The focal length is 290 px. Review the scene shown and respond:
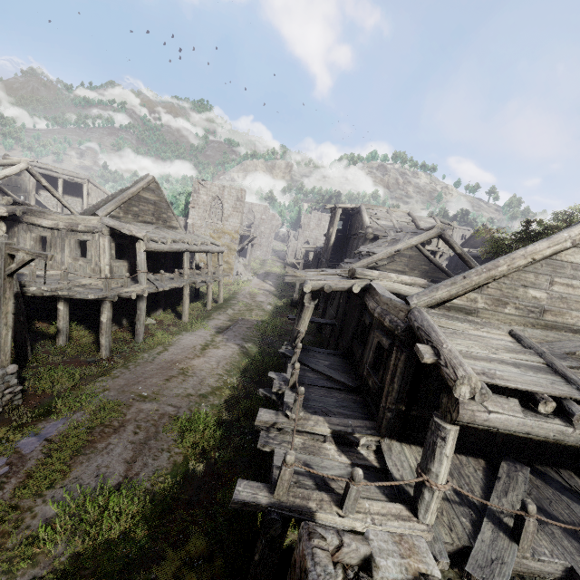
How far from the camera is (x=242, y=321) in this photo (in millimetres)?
21391

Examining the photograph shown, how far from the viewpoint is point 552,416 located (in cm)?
472

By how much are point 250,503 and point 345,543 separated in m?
2.29

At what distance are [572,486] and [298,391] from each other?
6.26m

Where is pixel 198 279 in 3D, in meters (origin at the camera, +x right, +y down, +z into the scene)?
(-6.19, -0.70, 19.50)

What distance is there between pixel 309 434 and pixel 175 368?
771 cm

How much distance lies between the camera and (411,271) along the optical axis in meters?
20.5

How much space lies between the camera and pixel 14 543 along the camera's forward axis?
5027mm

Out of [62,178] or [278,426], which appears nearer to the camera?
[278,426]

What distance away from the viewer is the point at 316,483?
5.36 metres

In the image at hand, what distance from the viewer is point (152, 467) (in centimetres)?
710

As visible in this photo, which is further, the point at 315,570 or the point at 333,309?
the point at 333,309

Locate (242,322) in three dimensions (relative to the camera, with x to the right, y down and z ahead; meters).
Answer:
(-3.47, 2.35, 21.16)

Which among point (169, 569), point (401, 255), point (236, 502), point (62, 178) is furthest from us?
point (62, 178)

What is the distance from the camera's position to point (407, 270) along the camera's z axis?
20469 millimetres

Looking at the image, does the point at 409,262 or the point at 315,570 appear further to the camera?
the point at 409,262

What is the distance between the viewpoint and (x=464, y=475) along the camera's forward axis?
6.14 metres

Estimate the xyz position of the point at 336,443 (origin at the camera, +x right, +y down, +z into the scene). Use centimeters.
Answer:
(107, 352, 664)

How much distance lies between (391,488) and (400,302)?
4091 mm

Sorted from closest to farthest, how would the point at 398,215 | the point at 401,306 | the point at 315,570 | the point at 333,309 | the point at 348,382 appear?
the point at 315,570
the point at 401,306
the point at 348,382
the point at 333,309
the point at 398,215

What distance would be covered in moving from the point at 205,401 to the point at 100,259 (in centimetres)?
956

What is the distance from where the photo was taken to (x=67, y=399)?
28.9ft

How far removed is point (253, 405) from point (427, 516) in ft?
21.8
